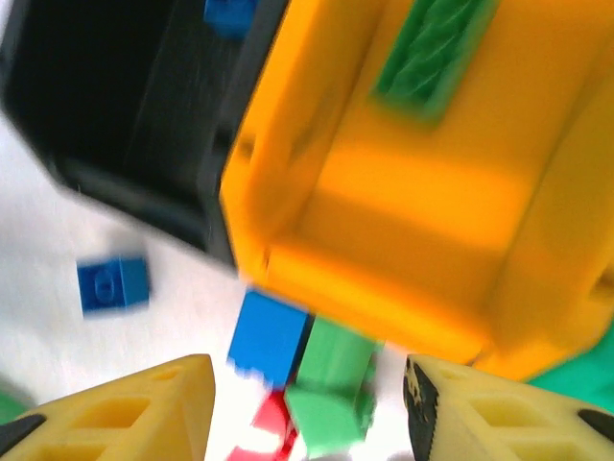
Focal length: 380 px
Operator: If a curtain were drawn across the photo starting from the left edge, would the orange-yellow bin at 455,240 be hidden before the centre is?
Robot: No.
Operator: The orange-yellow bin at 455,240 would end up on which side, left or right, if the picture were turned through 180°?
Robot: Left.
